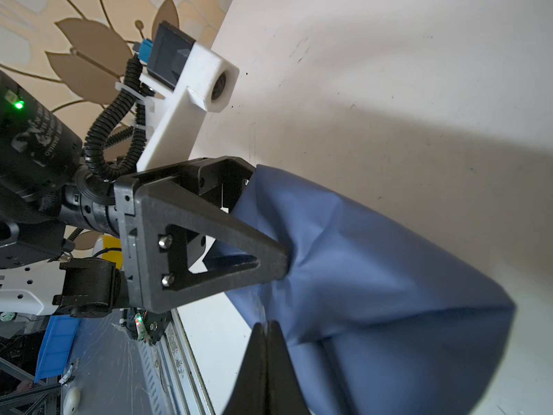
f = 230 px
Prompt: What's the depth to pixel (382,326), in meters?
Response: 0.085 meters.

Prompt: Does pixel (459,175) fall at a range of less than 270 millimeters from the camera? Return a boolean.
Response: True

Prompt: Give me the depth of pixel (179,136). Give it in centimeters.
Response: The depth is 15.8 centimeters.

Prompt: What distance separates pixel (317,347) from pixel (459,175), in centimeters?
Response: Roughly 17.8 centimeters.

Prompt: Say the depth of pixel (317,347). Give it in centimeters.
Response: That's 9.7 centimeters.

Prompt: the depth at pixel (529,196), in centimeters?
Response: Maybe 16.5 centimeters.

